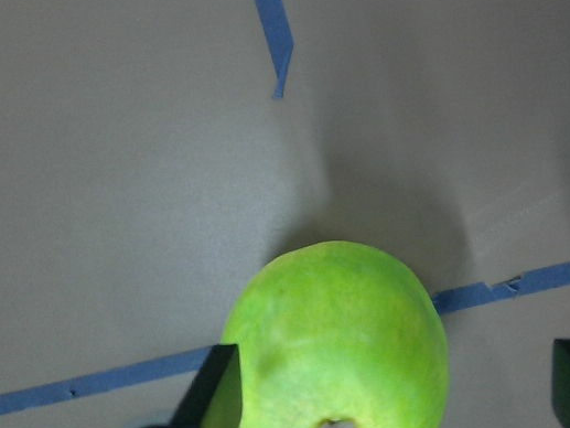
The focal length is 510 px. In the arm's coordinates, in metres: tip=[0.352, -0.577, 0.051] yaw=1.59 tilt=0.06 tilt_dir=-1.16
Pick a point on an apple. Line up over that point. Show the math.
Apple: at (337, 340)
Where the gripper would land: (392, 353)
Gap right in the picture ≈ -0.017 m
Gap up in the picture ≈ 0.009 m
Picture right, in the arm's axes = (cos(yaw), sin(yaw)) = (cos(1.59), sin(1.59)) = (-0.019, 1.000)
Picture up, in the arm's axes = (-sin(yaw), cos(yaw)) = (-1.000, -0.019)
Move = gap right * picture right + gap up * picture up = -0.017 * (-0.019, 1.000) + 0.009 * (-1.000, -0.019) = (-0.009, -0.017) m
Goal = tip + move = (0.352, -0.577) + (-0.009, -0.017) = (0.343, -0.594) m
Distance to move = sqrt((-0.009)^2 + (-0.017)^2) = 0.019 m
Lined up already (within 0.02 m)? 0.019 < 0.02, so yes
